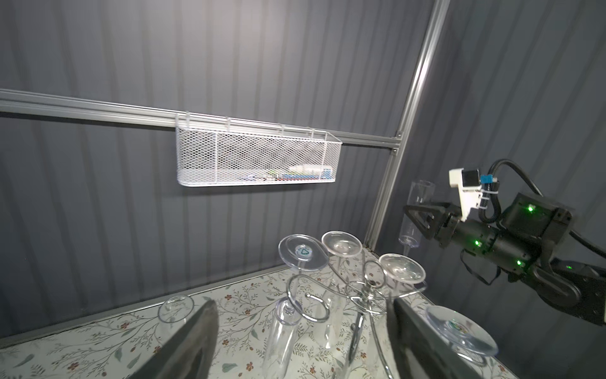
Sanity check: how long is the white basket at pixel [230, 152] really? I'd guess 39.2 cm.
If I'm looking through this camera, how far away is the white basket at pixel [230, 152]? That's 43.5 cm.
